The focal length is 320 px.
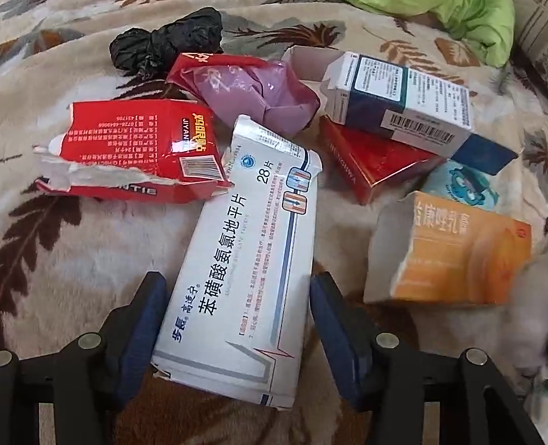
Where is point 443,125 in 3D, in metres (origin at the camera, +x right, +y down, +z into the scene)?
(0.088, -0.047, 0.140)

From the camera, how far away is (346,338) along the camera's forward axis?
8.4cm

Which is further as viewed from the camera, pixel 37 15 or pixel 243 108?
pixel 37 15

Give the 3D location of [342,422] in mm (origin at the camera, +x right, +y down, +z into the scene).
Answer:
(29, 80, 106)

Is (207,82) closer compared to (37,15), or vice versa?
(207,82)

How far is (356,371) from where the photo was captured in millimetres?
75

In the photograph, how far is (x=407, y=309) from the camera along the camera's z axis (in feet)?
0.472

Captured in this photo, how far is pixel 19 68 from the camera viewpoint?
15.0cm

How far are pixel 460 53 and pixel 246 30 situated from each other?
1.336 ft

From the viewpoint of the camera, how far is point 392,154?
0.557ft

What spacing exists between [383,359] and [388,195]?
129mm

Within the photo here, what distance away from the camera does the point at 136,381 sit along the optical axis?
7.4 centimetres

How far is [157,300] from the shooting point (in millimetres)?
102

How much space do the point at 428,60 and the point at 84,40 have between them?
39.9 cm

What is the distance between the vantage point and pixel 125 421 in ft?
0.286

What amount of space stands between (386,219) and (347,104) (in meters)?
0.064

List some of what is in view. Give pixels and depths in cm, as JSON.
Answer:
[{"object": "black bag", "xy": [169, 39], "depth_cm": 17.2}, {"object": "torn red box", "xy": [132, 146], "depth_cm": 12.8}, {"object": "red pack", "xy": [369, 162], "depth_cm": 16.8}, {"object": "long white medicine box", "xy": [247, 266], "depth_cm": 12.1}, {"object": "orange box", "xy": [463, 261], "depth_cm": 12.7}, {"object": "blue-white box", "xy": [406, 102], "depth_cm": 14.1}]

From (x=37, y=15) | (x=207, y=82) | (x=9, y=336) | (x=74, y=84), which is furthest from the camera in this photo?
(x=37, y=15)
